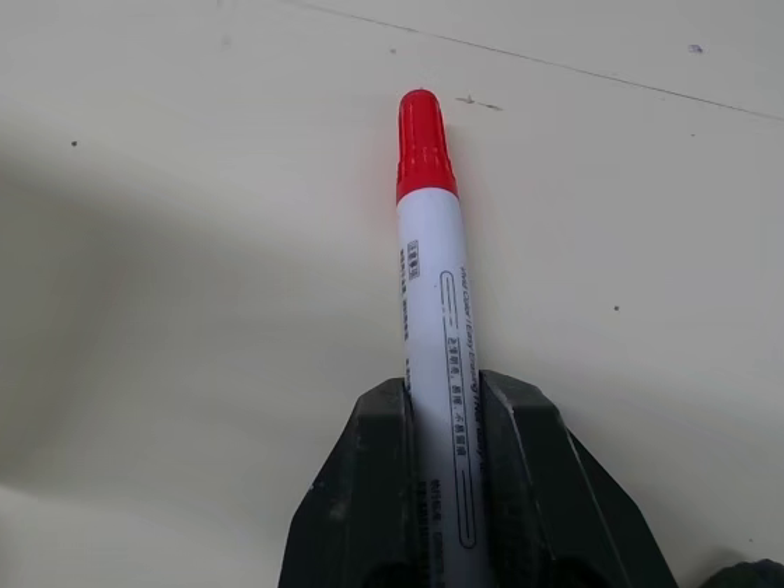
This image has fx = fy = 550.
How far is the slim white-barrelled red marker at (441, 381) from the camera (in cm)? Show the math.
Actual size ≈ 1.2 cm
Opposite edges: (406, 384), (478, 379)
Size in pixels = sqrt((478 - 406)^2 + (384 - 379)^2) = 72 px
Distance from the camera = focal length * actual size / size in pixels = 550 * 1.2 / 72 = 9.2 cm
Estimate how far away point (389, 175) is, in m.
0.131
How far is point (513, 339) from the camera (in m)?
0.115
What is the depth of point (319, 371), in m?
0.110
